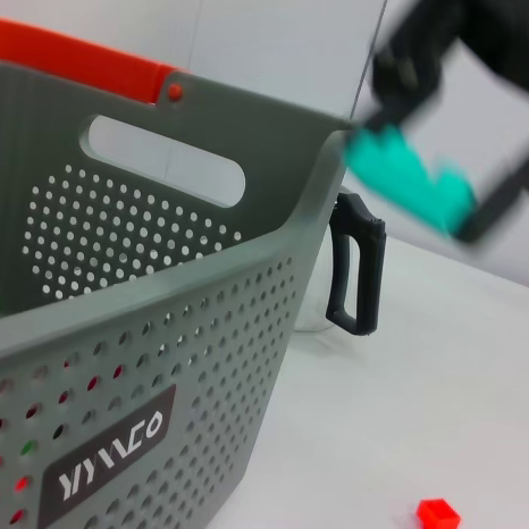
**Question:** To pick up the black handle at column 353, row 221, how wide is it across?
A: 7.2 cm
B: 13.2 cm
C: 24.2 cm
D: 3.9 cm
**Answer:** D

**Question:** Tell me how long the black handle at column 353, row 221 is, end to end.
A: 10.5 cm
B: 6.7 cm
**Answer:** A

